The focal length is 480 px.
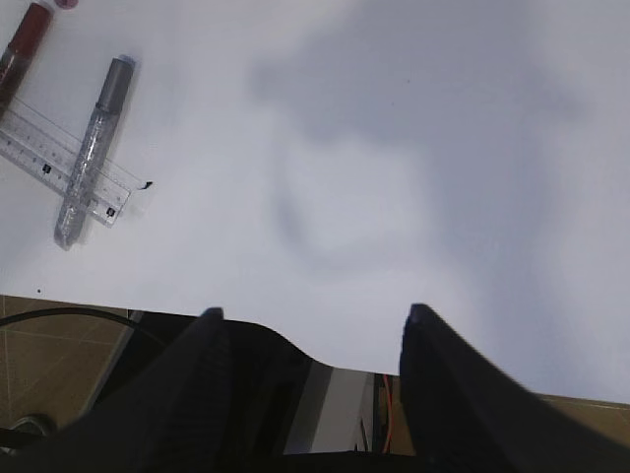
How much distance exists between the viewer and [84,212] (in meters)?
0.321

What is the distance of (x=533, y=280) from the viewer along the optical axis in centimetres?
29.6

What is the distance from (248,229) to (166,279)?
0.068 metres

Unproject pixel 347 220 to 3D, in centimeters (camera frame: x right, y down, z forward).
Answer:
(2.0, 0.2, 30.5)

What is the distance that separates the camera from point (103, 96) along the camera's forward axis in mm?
299

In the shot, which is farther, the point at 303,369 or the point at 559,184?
the point at 303,369

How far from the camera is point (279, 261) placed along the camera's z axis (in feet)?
1.036

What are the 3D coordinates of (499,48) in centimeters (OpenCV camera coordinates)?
(10.4, -9.6, 27.7)

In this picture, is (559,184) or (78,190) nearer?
(559,184)

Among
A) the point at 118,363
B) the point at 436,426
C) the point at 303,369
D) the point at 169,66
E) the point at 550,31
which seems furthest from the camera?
the point at 303,369

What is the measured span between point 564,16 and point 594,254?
138mm

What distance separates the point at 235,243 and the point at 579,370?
230mm

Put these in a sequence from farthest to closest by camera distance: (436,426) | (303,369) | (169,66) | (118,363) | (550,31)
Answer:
1. (303,369)
2. (118,363)
3. (169,66)
4. (550,31)
5. (436,426)

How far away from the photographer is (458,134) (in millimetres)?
288

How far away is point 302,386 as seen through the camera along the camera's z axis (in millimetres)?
765

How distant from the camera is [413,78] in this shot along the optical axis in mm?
286

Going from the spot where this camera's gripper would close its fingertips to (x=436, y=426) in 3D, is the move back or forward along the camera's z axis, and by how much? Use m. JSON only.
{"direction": "back", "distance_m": 0.028}

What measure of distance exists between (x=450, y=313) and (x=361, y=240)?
0.072 m

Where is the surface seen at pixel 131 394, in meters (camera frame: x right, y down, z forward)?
(-0.030, 0.029, 0.079)

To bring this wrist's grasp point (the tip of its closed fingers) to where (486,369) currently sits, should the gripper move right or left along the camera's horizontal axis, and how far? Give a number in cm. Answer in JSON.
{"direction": "right", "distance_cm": 3.1}

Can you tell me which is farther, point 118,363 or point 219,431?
point 118,363

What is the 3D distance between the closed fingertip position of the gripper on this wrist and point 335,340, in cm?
20.7

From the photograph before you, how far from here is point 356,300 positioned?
0.313 metres

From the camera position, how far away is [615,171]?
0.280 meters

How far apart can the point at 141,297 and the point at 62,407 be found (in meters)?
1.288

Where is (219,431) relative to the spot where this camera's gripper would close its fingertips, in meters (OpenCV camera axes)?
(-0.021, 0.022, -0.013)

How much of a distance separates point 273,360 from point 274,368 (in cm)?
1.1
